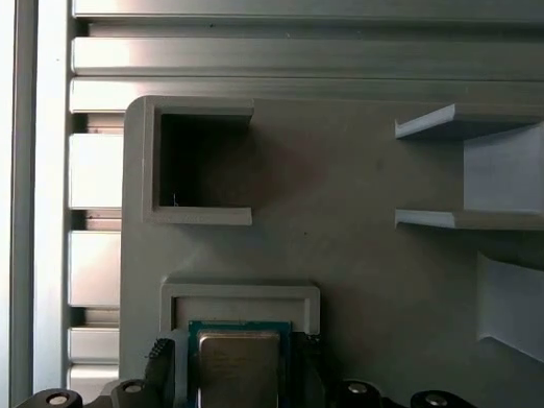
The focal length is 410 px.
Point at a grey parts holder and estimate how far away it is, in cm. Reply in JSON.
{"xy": [502, 139], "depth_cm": 14.1}
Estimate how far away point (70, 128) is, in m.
0.173
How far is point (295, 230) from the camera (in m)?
0.163
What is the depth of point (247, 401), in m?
0.148
